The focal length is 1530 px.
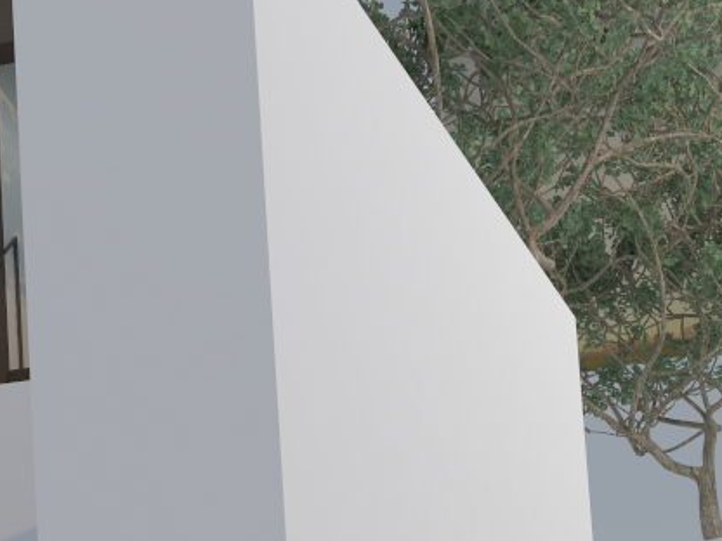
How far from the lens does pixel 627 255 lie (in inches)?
581

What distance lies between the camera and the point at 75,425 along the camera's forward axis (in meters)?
2.82

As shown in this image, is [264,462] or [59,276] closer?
[264,462]

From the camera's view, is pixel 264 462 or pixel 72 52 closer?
pixel 264 462

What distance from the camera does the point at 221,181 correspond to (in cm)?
285

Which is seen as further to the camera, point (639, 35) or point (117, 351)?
point (639, 35)

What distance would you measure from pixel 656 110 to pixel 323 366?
420 inches

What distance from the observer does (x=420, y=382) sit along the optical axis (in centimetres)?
383

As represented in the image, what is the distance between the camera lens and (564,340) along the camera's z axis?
6496 mm

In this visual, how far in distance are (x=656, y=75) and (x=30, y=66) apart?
724 cm

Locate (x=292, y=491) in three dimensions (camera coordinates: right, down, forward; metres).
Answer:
(-0.12, 0.39, 2.73)

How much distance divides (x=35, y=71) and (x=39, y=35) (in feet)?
0.23

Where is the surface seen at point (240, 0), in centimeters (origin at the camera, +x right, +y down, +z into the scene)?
(-22, -48, 293)

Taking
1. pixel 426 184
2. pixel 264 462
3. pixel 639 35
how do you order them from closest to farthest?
pixel 264 462 < pixel 426 184 < pixel 639 35

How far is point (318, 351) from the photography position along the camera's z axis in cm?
301

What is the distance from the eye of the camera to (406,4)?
9366 millimetres

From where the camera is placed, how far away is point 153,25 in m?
2.96

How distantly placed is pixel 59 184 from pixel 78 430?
0.47 metres

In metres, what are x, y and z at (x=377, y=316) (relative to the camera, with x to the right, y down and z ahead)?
(0.04, 0.10, 3.49)

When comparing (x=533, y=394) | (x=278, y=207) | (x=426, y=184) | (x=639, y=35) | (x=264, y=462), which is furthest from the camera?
(x=639, y=35)

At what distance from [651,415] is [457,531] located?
12.8 metres

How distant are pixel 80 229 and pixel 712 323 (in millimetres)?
13704

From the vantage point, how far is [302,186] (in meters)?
3.06
